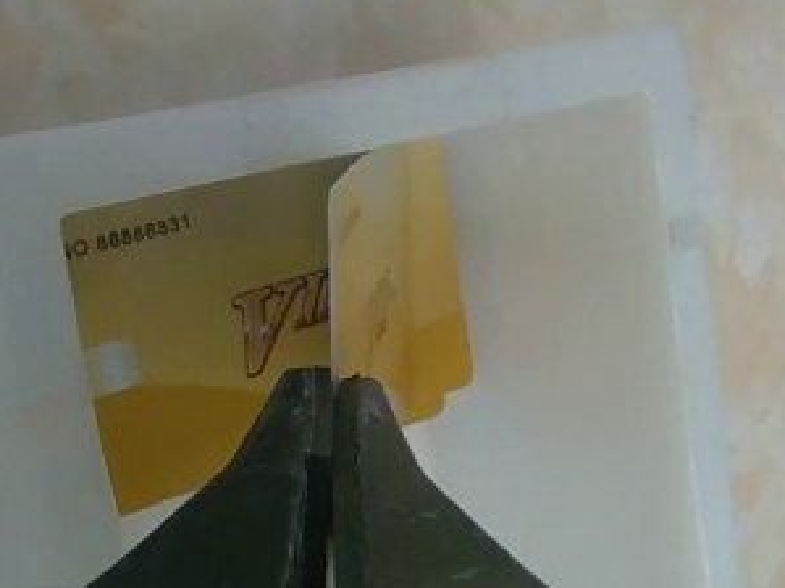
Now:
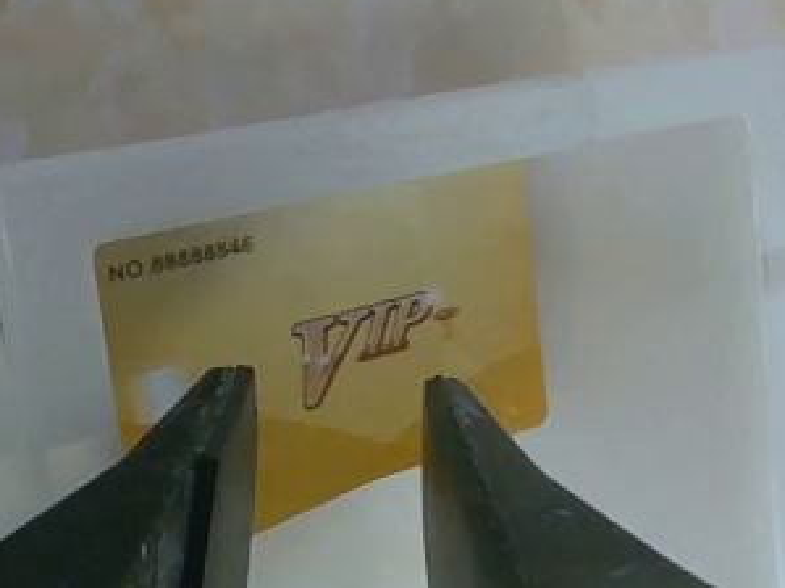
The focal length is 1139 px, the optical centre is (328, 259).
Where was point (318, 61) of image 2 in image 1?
[247, 64]
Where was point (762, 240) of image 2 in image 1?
[667, 206]
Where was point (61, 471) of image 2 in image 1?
[36, 430]
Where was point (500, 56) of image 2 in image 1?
[416, 57]
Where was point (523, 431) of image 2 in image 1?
[455, 407]
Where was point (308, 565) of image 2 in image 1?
hidden
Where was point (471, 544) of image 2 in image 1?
on the gripper
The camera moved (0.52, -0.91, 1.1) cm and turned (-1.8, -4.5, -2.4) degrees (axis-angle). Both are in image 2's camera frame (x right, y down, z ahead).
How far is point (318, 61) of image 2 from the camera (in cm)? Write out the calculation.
Same point in image 1: (247, 64)
Lens distortion: small
Without the rotation = (247, 64) rotated by (1.8, 4.5, 2.4) degrees = (345, 26)
Parallax in y = 26 - 61 = -35 px
Pixels from centre = 26 - 259 = -233 px
Depth = (focal length * move down - pixels from centre * move ahead) / parallax = (1139 * (-0.91) - (-233) * 1.1) / (-35) = (-1036.49 - (-256.3)) / (-35) = -780.19 / (-35) = 22.3 cm
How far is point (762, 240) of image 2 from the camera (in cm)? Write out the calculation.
Same point in image 1: (667, 206)
Lens distortion: small
Without the rotation = (667, 206) rotated by (1.8, 4.5, 2.4) degrees = (770, 185)
Parallax in y = 185 - 240 = -55 px
Pixels from centre = 185 - 259 = -74 px
Depth = (focal length * move down - pixels from centre * move ahead) / parallax = (1139 * (-0.91) - (-74) * 1.1) / (-55) = (-1036.49 - (-81.4)) / (-55) = -955.09 / (-55) = 17.4 cm
